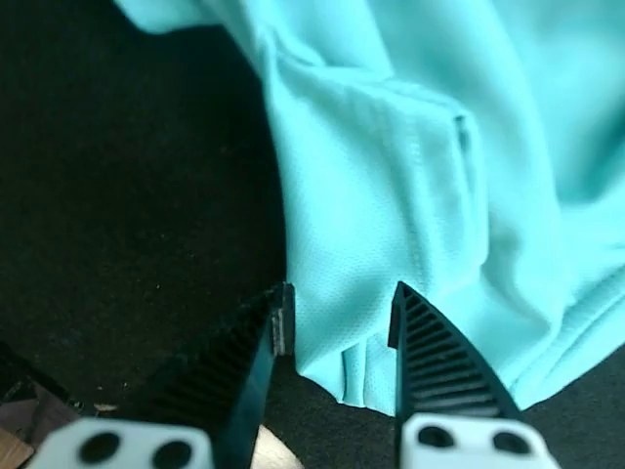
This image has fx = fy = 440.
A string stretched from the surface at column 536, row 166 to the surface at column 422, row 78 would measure 0.04 m.
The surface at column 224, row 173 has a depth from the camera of 0.16 m.
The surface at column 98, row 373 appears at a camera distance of 0.19 m.
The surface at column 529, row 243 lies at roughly 0.14 m from the camera.
